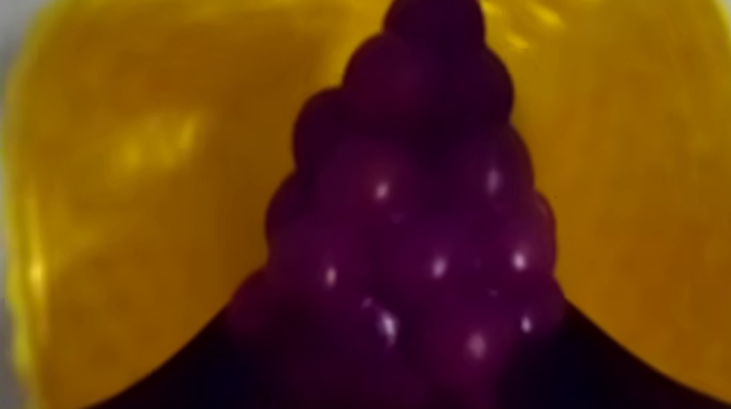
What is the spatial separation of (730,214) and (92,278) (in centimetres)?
17.9

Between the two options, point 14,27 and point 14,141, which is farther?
point 14,27

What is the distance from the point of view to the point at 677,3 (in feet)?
0.462

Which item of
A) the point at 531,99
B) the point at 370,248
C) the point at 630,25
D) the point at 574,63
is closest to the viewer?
the point at 370,248

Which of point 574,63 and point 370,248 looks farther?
point 574,63

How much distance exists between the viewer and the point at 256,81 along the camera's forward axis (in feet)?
0.760

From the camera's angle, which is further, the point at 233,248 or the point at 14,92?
the point at 233,248

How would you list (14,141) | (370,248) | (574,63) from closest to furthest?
(370,248)
(14,141)
(574,63)

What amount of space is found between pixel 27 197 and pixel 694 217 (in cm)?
18.1

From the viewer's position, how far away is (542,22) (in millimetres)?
197

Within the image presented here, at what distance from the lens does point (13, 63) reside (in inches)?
9.80

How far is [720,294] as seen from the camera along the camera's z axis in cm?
14.4

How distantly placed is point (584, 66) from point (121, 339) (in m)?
0.175

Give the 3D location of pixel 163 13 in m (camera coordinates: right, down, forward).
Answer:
(-0.062, -0.058, 0.170)

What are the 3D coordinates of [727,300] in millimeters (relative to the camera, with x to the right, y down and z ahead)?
(98, 26, 141)

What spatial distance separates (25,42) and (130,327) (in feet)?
0.532

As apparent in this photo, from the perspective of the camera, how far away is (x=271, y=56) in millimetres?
226

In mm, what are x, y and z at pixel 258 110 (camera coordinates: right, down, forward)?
(-43, -38, 237)

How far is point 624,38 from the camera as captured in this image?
0.550 feet

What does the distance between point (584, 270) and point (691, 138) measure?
0.075 m

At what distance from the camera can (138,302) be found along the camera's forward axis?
0.610 feet

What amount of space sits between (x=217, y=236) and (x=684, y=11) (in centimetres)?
18.3

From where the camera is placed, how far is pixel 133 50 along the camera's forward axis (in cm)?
17.2
